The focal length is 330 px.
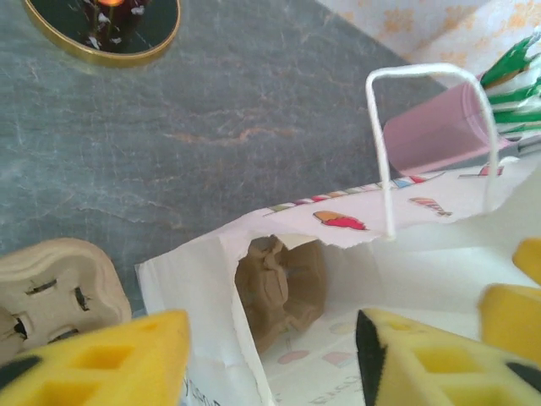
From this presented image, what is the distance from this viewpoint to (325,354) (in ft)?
0.920

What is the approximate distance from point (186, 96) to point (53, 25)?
0.140 meters

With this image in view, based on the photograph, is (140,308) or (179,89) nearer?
(140,308)

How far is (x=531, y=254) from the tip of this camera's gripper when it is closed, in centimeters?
15.3

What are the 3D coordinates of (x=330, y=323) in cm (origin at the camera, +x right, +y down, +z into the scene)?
(6.7, 12.4, 34.2)

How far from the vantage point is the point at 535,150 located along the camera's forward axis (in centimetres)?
77.0

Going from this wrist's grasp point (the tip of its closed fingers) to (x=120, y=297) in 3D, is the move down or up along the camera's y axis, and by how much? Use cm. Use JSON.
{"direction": "down", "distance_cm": 4.0}

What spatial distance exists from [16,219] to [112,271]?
10.9 centimetres

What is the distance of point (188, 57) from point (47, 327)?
1.048 ft

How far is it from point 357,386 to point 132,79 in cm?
36.2

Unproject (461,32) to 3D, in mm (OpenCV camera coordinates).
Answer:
(333, -291, 560)

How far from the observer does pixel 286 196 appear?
1.406ft

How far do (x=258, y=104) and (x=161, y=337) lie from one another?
394 millimetres

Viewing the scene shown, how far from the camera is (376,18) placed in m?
0.561

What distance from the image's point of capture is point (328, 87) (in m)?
0.503

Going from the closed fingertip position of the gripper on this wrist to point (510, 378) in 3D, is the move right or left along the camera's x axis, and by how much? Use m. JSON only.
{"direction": "right", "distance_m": 0.041}

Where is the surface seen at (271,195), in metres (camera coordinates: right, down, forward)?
(0.007, -0.010, 0.420)

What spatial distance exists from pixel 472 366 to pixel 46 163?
0.355 metres

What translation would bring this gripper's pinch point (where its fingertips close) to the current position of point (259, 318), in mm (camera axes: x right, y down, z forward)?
(-7, 74, 222)

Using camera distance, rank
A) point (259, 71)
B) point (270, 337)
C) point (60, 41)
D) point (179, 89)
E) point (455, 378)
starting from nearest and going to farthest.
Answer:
point (455, 378), point (270, 337), point (60, 41), point (179, 89), point (259, 71)

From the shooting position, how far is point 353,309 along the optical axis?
0.360 metres

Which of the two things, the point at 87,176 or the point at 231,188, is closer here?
the point at 87,176

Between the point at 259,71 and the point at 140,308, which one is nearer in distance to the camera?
the point at 140,308

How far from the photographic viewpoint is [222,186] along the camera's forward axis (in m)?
0.391

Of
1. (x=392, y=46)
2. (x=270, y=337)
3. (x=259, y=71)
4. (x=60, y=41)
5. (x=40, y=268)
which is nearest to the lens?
(x=40, y=268)

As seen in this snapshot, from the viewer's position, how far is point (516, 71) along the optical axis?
1.196 ft

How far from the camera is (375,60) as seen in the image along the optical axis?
0.571 m
